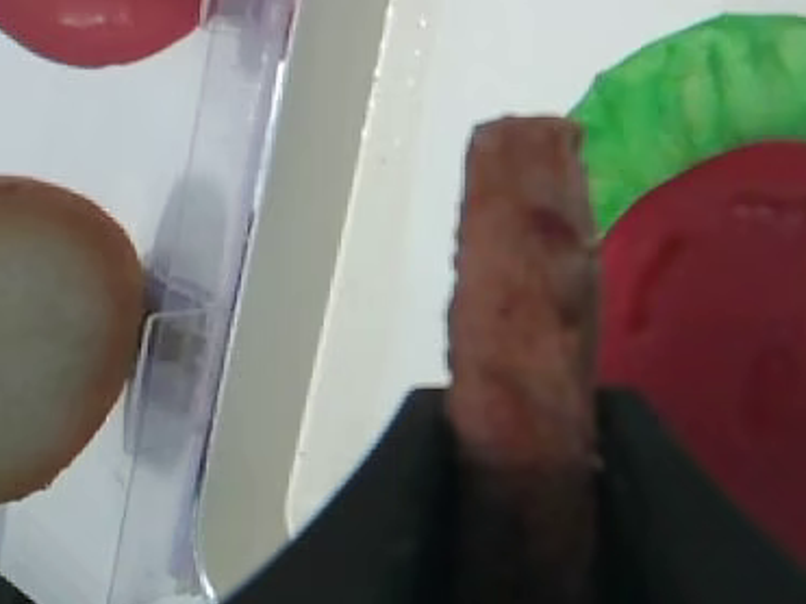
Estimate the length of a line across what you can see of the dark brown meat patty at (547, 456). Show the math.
Physical size ≈ 1.3 cm
Endpoints: (458, 456), (597, 456)
Apparent size = 597 − 458 = 139 px
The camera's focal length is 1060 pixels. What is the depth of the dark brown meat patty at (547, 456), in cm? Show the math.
Distance from the camera = focal length × physical size / apparent size = 1060 × 1.3 / 139 = 9.9 cm
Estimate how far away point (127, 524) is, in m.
0.295
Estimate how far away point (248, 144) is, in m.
0.298
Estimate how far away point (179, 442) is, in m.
0.301
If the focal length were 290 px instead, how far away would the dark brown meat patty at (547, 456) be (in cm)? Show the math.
Distance from the camera = focal length × physical size / apparent size = 290 × 1.3 / 139 = 2.7 cm
